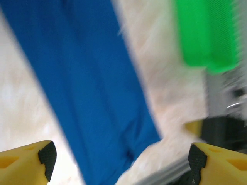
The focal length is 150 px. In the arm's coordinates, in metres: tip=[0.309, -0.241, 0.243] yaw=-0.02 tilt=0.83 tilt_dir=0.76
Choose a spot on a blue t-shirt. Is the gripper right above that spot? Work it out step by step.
Blue t-shirt: at (88, 85)
Spot straight below the gripper: (45, 120)
Gap right in the picture: about 0.081 m
Gap up in the picture: about 0.072 m
Picture right, in the arm's axes = (cos(yaw), sin(yaw)) = (cos(-0.02), sin(-0.02)) = (1.000, -0.020)
Picture up, in the arm's axes = (-sin(yaw), cos(yaw)) = (0.020, 1.000)
Move = gap right * picture right + gap up * picture up = 0.081 * (1.000, -0.020) + 0.072 * (0.020, 1.000) = (0.082, 0.070) m
New position = tip + move = (0.309, -0.241) + (0.082, 0.070) = (0.391, -0.171) m
Distance to move = sqrt(0.082^2 + 0.070^2) = 0.108 m
Lined up (within 0.02 m)? 0.108 >= 0.02, so no
